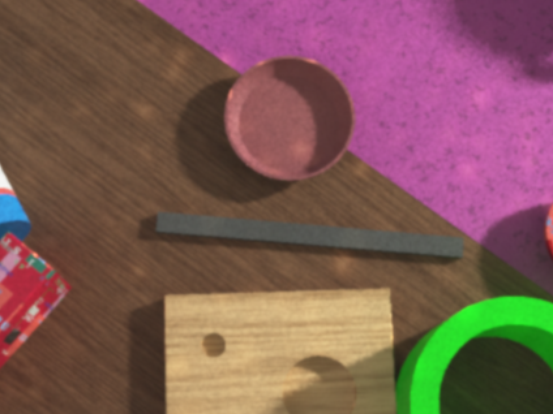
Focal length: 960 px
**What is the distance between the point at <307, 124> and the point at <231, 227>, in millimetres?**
About 70 mm

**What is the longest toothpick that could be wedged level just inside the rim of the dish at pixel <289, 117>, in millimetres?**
About 66 mm

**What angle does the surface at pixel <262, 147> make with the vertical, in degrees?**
About 90°

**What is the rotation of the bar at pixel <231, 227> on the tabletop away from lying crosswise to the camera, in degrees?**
About 4°

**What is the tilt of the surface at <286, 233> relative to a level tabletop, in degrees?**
About 0°

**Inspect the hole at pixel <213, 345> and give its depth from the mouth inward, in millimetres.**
About 5 mm

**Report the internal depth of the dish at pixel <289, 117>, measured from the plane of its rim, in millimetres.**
About 10 mm

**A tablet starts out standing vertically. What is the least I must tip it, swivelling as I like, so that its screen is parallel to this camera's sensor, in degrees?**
About 75°

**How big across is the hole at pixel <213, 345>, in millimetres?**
About 13 mm

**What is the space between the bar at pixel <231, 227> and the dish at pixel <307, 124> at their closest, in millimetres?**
About 22 mm

